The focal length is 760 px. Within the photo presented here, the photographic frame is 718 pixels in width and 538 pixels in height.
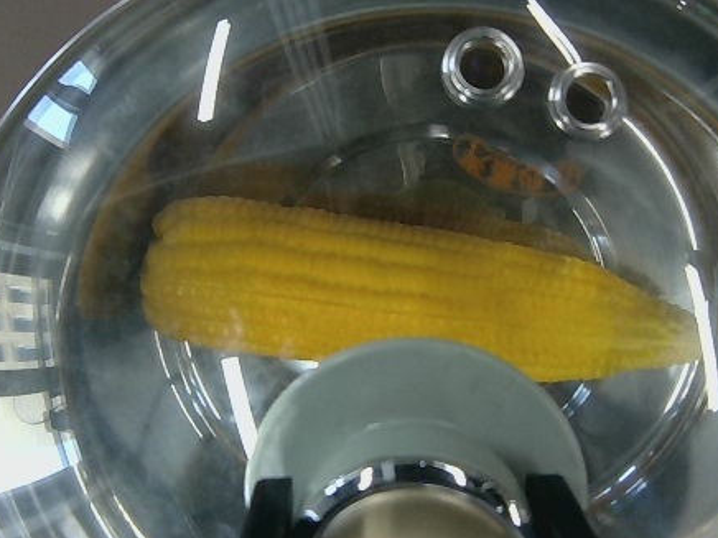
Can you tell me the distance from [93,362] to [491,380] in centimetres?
12.7

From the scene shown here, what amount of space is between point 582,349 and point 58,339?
0.155 meters

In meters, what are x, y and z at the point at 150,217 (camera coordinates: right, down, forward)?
(-0.063, -0.016, 0.230)

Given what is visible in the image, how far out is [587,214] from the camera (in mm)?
256

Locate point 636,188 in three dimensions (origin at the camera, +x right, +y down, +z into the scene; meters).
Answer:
(0.087, -0.025, 0.237)

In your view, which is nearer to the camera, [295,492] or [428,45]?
[295,492]

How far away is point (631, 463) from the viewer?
0.275m

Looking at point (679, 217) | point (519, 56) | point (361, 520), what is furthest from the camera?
point (679, 217)

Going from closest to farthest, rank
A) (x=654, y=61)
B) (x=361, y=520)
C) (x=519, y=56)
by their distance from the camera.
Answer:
1. (x=361, y=520)
2. (x=654, y=61)
3. (x=519, y=56)

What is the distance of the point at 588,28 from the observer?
0.580ft

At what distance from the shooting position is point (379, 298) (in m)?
0.231

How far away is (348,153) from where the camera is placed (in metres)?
0.262

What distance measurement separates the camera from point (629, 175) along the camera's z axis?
23.5cm

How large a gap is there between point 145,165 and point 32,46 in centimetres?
14.4

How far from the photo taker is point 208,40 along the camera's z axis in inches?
7.39

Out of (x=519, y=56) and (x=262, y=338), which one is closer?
(x=519, y=56)

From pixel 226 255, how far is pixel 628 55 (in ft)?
0.417

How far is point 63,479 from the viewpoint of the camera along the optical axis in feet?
0.738

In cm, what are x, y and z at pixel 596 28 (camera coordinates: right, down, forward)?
(5.6, -5.6, 17.6)

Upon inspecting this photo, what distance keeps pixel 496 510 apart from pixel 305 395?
0.152 ft

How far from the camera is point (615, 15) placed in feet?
0.563

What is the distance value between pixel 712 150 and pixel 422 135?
9.5 centimetres

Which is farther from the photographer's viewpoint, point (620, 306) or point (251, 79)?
point (620, 306)
